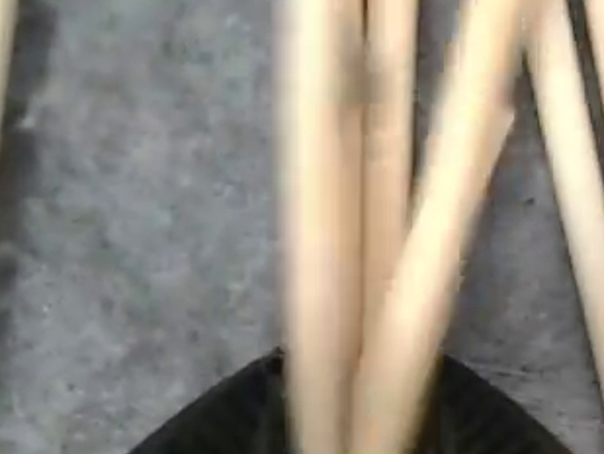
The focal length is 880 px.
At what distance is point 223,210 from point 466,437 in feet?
0.17

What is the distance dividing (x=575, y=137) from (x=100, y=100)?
0.07m

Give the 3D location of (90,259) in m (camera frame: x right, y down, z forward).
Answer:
(-0.033, 0.005, 0.143)

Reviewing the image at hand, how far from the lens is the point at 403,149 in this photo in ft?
0.43

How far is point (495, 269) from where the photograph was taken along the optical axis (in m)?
0.14

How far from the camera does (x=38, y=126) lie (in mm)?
136

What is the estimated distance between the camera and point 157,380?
151 millimetres

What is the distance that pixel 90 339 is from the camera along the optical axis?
148 millimetres

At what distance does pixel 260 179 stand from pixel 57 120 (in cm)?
3.0

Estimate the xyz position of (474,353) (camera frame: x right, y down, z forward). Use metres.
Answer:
(0.028, 0.021, 0.144)

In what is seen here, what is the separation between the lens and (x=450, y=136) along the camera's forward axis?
0.387 feet

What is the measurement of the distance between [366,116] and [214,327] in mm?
44

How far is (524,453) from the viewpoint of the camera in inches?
4.17

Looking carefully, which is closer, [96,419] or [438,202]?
[438,202]

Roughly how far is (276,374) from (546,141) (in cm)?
5.3

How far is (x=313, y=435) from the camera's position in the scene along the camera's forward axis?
5.26 inches

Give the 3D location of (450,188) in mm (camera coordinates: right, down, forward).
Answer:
(20, -5, 119)

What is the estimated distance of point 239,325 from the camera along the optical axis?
146mm

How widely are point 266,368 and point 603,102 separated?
64mm

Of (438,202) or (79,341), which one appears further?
(79,341)

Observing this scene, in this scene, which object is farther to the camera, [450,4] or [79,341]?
[79,341]
